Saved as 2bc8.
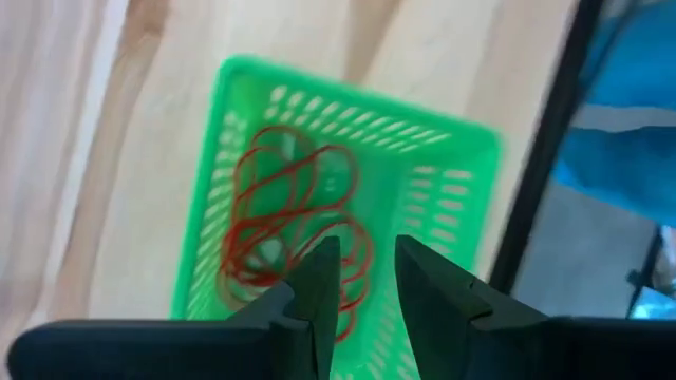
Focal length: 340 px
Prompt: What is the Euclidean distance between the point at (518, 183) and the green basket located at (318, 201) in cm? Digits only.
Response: 12.7

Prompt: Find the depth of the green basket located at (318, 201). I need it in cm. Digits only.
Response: 17.9

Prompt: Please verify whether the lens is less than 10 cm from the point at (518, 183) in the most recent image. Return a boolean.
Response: False

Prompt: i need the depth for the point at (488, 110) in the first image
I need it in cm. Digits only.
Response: 20.1

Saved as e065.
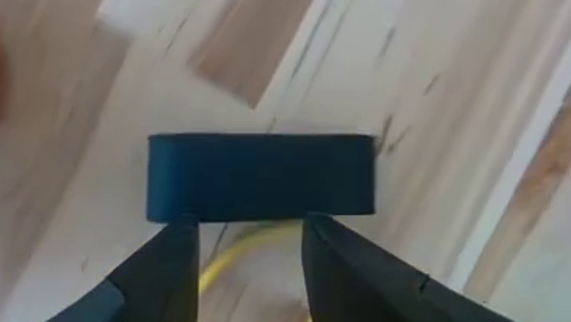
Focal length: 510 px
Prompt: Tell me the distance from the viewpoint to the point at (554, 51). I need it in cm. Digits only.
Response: 16.2

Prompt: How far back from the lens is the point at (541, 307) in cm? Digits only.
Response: 18.1

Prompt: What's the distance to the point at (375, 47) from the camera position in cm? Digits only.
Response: 13.7

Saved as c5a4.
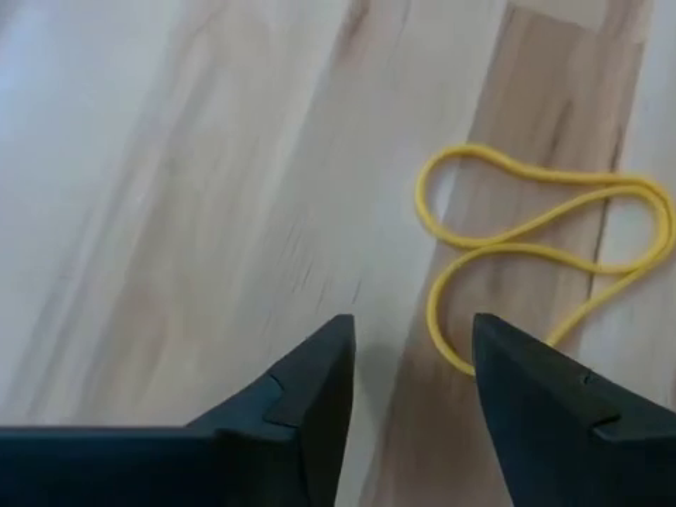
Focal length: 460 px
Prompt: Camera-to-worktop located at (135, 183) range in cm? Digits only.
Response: 12.3

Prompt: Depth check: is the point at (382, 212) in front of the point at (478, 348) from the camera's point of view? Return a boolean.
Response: False

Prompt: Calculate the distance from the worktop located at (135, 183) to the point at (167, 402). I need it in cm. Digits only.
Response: 5.6

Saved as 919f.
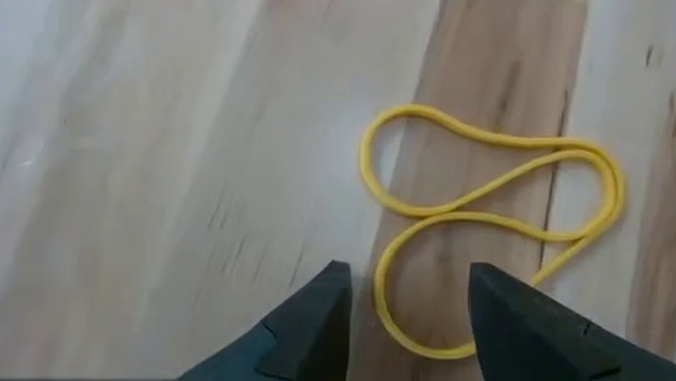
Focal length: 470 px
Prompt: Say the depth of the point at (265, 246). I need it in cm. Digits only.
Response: 9.9

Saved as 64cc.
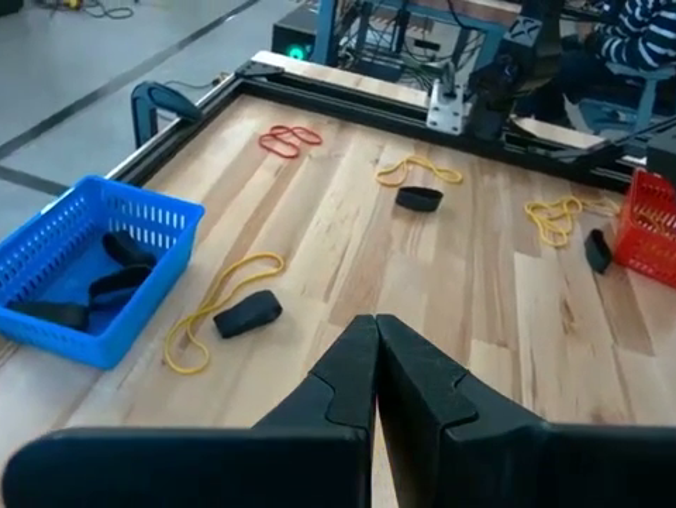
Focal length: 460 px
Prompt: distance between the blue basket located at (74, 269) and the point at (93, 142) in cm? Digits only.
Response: 196.8

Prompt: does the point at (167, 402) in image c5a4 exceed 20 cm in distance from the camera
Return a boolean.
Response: False

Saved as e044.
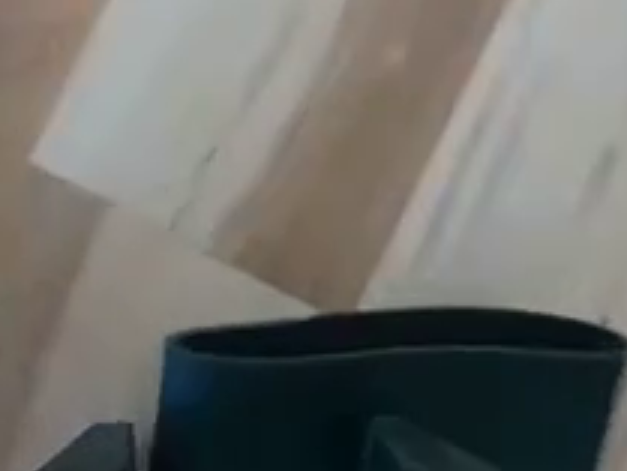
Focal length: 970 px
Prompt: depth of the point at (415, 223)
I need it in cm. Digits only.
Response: 12.3

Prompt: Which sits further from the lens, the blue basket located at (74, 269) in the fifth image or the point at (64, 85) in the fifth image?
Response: point at (64, 85) in the fifth image

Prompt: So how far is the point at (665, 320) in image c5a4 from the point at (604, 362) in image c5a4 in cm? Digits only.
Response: 2.1

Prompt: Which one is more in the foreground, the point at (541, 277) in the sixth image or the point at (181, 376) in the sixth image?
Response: point at (181, 376) in the sixth image

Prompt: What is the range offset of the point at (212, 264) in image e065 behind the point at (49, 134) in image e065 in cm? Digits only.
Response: 2.2

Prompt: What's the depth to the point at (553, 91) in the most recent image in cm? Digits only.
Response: 12.9

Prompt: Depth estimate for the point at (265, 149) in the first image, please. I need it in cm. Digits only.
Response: 16.8

